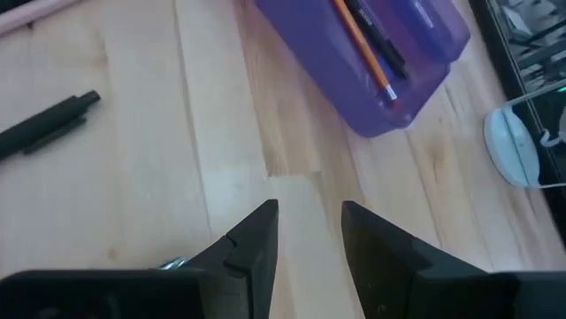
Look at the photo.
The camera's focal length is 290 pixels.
Query: Give the end-effector-frame move to the purple supply box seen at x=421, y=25, all three parts.
Result: 4.9 inches to the right, then 3.3 inches up, then 8.5 inches forward
Query: From the wrist camera, does the pencil seen at x=352, y=27 show up left or right of the gripper?
Result: Right
Query: Tell me whether the black pen seen at x=48, y=125 is left or right of the end effector.
Result: Left
